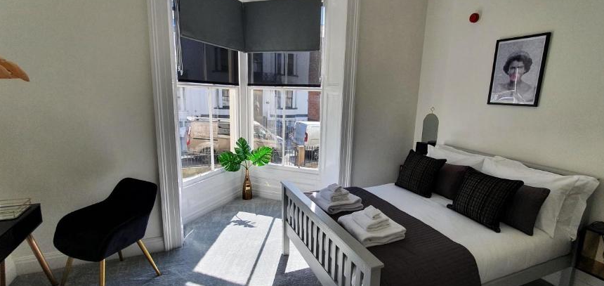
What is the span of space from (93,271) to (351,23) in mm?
3314

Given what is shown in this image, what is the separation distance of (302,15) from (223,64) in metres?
1.14

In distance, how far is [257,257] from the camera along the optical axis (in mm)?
2741

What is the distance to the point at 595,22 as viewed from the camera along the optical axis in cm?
208

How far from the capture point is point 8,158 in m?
2.34

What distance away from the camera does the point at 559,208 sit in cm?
201

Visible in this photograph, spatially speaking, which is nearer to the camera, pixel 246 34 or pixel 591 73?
pixel 591 73

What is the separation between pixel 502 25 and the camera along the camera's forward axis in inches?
105

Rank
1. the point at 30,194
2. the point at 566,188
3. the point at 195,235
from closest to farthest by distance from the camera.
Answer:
the point at 566,188, the point at 30,194, the point at 195,235

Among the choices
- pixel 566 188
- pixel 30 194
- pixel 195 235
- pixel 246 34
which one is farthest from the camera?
pixel 246 34

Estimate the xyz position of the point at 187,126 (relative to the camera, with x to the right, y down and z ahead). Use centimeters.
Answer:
(-132, -19, 347)

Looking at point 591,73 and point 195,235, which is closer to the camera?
point 591,73

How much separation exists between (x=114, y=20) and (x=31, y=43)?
22.8 inches

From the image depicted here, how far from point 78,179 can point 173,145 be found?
776 millimetres

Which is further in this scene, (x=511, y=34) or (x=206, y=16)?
(x=206, y=16)

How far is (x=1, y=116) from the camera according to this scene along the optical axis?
2274mm

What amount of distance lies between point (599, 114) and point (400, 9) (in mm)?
2028

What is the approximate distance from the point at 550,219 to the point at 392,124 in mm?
1783

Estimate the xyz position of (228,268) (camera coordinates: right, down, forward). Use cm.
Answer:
(-63, 109, 257)

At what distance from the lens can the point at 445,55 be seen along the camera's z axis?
320cm

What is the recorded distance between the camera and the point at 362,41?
320 centimetres

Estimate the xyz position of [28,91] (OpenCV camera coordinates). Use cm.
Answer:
(-204, -39, 230)

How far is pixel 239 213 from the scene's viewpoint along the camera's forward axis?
371cm
